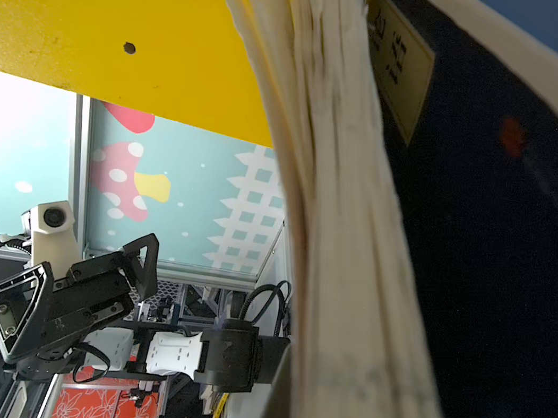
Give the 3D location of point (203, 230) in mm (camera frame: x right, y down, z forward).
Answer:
(-165, 40, 853)

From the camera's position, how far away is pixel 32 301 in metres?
0.35

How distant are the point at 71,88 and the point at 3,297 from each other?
24.1cm

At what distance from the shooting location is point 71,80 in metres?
0.21

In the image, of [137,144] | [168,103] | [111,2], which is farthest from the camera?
[137,144]

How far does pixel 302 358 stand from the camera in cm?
7.0

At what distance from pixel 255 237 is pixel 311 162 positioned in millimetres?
797

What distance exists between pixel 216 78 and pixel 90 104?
0.50m

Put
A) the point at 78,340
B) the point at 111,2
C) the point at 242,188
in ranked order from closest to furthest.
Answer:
the point at 111,2 → the point at 78,340 → the point at 242,188

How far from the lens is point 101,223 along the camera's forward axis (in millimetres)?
827

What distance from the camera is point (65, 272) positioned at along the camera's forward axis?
43.6 cm

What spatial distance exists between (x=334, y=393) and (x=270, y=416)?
0.02 metres

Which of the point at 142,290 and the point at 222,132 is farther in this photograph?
the point at 142,290

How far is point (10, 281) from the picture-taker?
14.22 inches

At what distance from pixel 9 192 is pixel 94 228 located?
0.16 meters

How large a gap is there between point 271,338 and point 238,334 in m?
0.06

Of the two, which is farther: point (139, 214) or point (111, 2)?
point (139, 214)

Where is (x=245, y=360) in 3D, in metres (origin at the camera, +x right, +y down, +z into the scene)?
(-0.042, 0.196, 0.539)

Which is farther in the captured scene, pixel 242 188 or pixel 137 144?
pixel 242 188

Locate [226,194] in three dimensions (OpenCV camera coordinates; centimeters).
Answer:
(-10.6, -3.3, 78.1)

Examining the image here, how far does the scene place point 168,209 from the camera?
0.80m

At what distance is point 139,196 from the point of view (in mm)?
777

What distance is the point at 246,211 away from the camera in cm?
81.6
